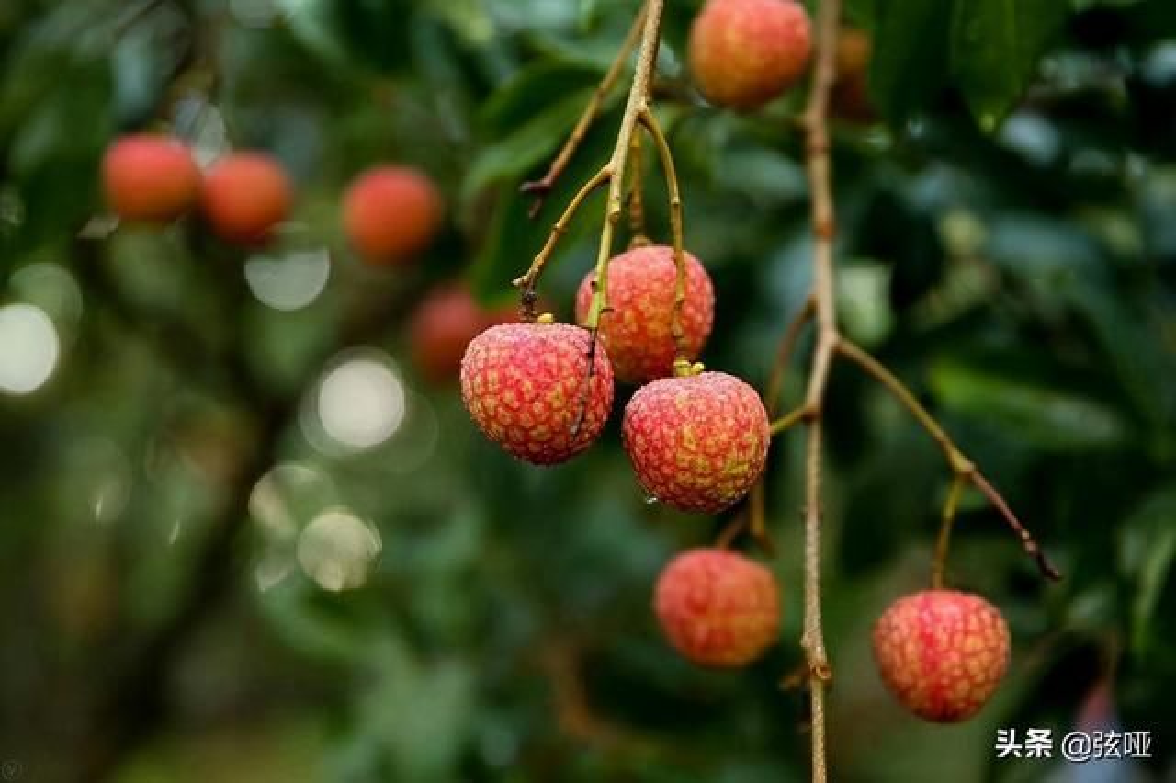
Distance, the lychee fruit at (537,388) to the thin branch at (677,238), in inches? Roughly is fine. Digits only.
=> 2
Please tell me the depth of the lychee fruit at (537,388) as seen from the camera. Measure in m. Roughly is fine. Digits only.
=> 0.42
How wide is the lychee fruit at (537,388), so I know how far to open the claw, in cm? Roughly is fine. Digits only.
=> 3
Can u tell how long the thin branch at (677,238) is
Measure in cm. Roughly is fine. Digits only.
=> 6
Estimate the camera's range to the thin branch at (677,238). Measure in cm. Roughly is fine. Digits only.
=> 43
